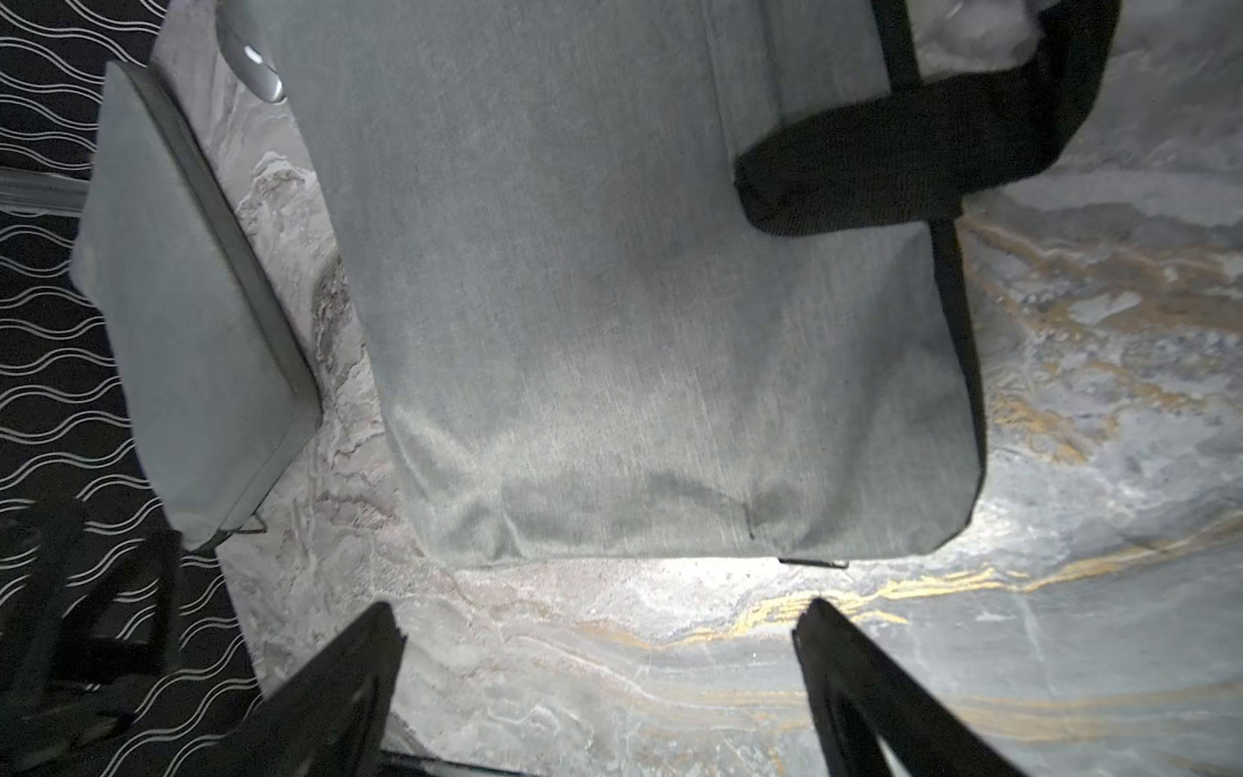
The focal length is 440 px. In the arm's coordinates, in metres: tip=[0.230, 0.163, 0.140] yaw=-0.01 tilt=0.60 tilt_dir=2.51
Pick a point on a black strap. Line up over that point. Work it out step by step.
Black strap: at (887, 160)
Where the gripper would land: (724, 492)
Error right in the image ≈ 0.048 m
Error up in the image ≈ 0.109 m
Image right, in the arm's axes = (cos(yaw), sin(yaw)) = (cos(-0.01), sin(-0.01)) = (1.000, -0.010)
Image up, in the arm's axes = (-sin(yaw), cos(yaw)) = (0.010, 1.000)
Move = error right × image right + error up × image up = 0.048 × (1.000, -0.010) + 0.109 × (0.010, 1.000) = (0.049, 0.109) m
New position = tip + move = (0.230, 0.163) + (0.049, 0.109) = (0.279, 0.272) m
Length of the move = √(0.049² + 0.109²) = 0.120 m
Lined up before moving (within 0.02 m)? 0.120 ≥ 0.02, so no
